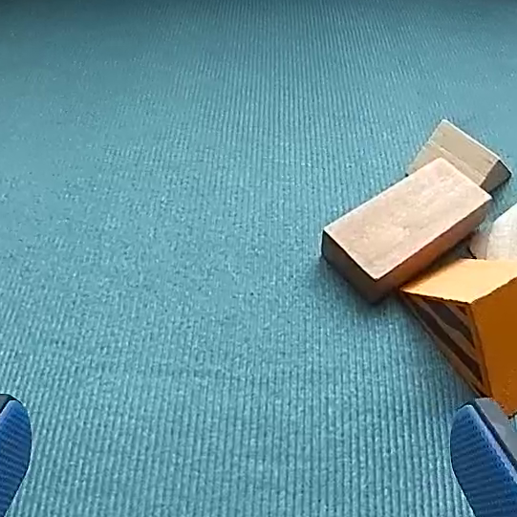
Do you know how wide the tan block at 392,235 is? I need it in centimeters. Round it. 3 centimeters
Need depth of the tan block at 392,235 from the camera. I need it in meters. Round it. 0.19 meters
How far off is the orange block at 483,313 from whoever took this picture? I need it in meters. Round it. 0.16 meters
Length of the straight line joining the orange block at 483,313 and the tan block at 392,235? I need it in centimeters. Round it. 5 centimeters
